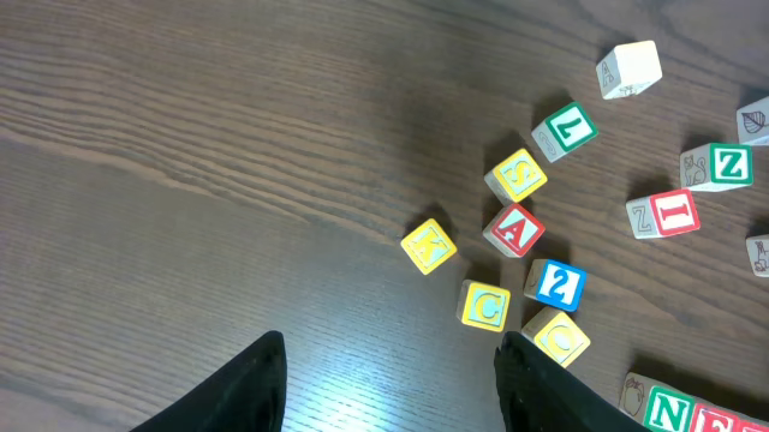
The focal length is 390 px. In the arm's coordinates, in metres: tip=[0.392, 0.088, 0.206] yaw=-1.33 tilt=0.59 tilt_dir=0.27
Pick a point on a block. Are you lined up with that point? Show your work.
Block: pixel (629, 70)
Spot straight below the gripper: (390, 294)
Gap right in the image ≈ 0.175 m
Gap up in the image ≈ 0.168 m
Image right, in the arm's axes = (cos(yaw), sin(yaw)) = (cos(-1.33), sin(-1.33)) = (0.238, -0.971)
Image up, in the arm's axes = (-sin(yaw), cos(yaw)) = (0.971, 0.238)
Move = gap right × image right + gap up × image up = 0.175 × (0.238, -0.971) + 0.168 × (0.971, 0.238) = (0.205, -0.130) m
New position = tip + move = (0.392, 0.088) + (0.205, -0.130) = (0.597, -0.042) m
Length of the move = √(0.205² + (-0.130)²) = 0.243 m
Lined up (within 0.02 m)? 0.243 ≥ 0.02, so no
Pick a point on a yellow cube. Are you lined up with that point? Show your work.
Yellow cube: pixel (550, 330)
Spot straight below the gripper: (390, 294)
Gap right in the image ≈ 0.112 m
Gap up in the image ≈ -0.021 m
Image right, in the arm's axes = (cos(yaw), sin(yaw)) = (cos(-1.33), sin(-1.33)) = (0.238, -0.971)
Image up, in the arm's axes = (-sin(yaw), cos(yaw)) = (0.971, 0.238)
Move = gap right × image right + gap up × image up = 0.112 × (0.238, -0.971) + (-0.021) × (0.971, 0.238) = (0.006, -0.114) m
New position = tip + move = (0.392, 0.088) + (0.006, -0.114) = (0.398, -0.026) m
Length of the move = √(0.006² + (-0.114)²) = 0.114 m
Lined up (within 0.02 m)? 0.114 ≥ 0.02, so no
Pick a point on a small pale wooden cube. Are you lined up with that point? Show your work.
Small pale wooden cube: pixel (751, 118)
Spot straight below the gripper: (390, 294)
Gap right in the image ≈ 0.277 m
Gap up in the image ≈ 0.138 m
Image right, in the arm's axes = (cos(yaw), sin(yaw)) = (cos(-1.33), sin(-1.33)) = (0.238, -0.971)
Image up, in the arm's axes = (-sin(yaw), cos(yaw)) = (0.971, 0.238)
Move = gap right × image right + gap up × image up = 0.277 × (0.238, -0.971) + 0.138 × (0.971, 0.238) = (0.200, -0.236) m
New position = tip + move = (0.392, 0.088) + (0.200, -0.236) = (0.592, -0.148) m
Length of the move = √(0.200² + (-0.236)²) = 0.309 m
Lined up (within 0.02 m)? 0.309 ≥ 0.02, so no
